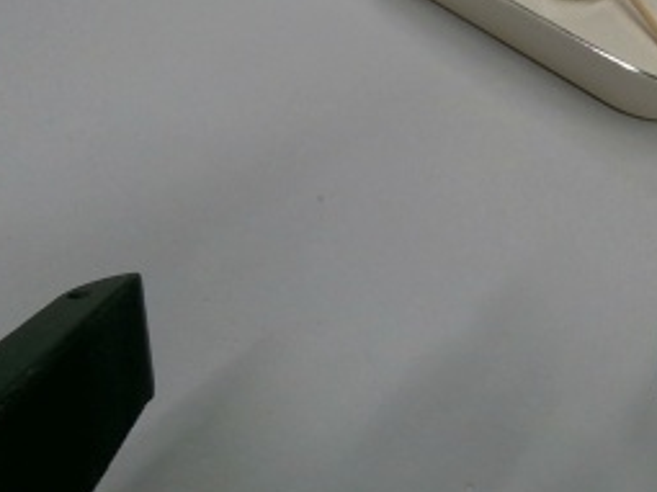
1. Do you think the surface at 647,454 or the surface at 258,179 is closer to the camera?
The surface at 647,454.
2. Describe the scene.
A mostly bare, light grey surface fills the view, with soft shadows across it. A dark gripper finger reaches in from the lower left, and part of a cream-coloured tray shows at the upper right. A thin tan item is partly visible inside the tray.
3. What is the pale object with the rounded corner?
It looks like the corner of a shallow tray with a shiny rim.
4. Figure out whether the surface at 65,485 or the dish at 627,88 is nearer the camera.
The surface at 65,485.
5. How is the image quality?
Dim, slightly soft and grainy.
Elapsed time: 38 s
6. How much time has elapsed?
38 seconds have elapsed.
